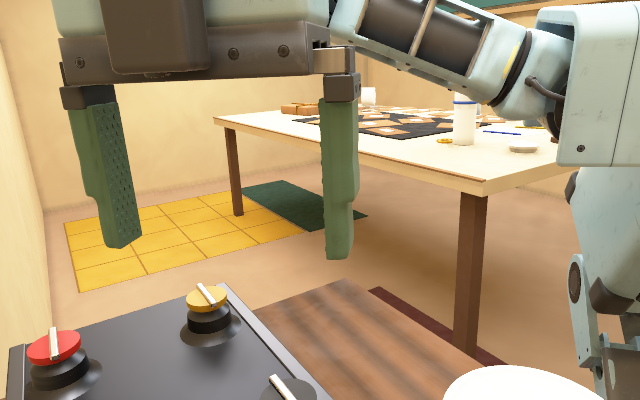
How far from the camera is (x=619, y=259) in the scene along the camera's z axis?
57.8cm

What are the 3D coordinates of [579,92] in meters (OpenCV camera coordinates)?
(0.235, -0.097, 0.396)

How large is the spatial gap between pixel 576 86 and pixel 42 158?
3970mm

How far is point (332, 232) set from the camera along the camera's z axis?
20.2 centimetres

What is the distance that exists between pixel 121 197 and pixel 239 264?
233.3cm

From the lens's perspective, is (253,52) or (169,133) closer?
(253,52)

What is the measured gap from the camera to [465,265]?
1451 mm

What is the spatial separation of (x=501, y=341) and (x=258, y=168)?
3.25 meters

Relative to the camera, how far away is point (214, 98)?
4137mm

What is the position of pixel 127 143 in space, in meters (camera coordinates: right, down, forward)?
(-1.680, -0.493, 3.820)

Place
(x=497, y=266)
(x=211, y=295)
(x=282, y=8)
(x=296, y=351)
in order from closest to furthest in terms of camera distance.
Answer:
(x=282, y=8)
(x=211, y=295)
(x=296, y=351)
(x=497, y=266)

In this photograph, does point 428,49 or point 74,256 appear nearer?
point 428,49

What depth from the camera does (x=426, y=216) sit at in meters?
3.12

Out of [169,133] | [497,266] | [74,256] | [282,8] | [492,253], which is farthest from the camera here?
[169,133]

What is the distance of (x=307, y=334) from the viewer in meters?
0.52

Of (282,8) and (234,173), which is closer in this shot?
(282,8)

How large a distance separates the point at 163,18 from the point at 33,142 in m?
3.98

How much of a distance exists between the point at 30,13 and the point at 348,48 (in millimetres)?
3988

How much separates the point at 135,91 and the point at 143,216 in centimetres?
114.4

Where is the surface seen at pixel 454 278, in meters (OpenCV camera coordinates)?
(0.689, 0.402, 2.241)

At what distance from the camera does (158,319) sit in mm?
494

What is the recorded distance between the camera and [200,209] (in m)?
3.49

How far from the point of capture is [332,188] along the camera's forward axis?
0.20 metres
